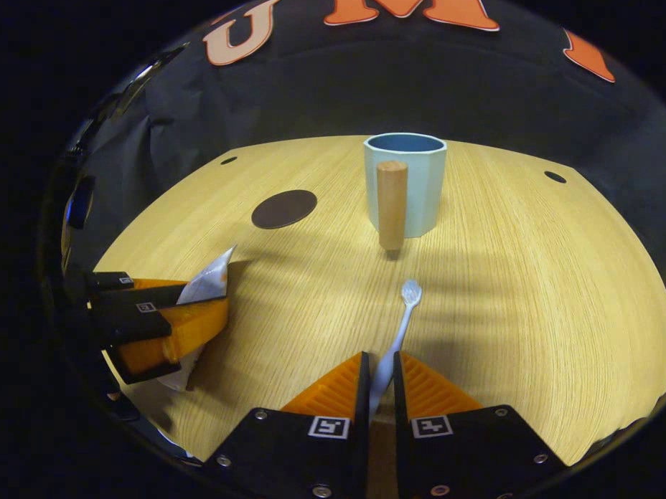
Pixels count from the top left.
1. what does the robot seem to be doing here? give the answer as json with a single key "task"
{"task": "picking up a toothbrush from the table"}
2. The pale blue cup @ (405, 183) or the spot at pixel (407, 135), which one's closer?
The pale blue cup @ (405, 183)
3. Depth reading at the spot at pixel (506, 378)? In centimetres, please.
10.0 centimetres
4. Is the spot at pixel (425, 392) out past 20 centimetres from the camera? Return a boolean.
False
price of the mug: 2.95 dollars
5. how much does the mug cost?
2.95 dollars
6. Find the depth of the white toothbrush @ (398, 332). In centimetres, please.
15.2 centimetres
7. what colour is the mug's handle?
the handle is a light wood brown.
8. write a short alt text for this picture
a wide-angle view of a gripper closing on a toothbrush on a wooden table, with a mug behind it.
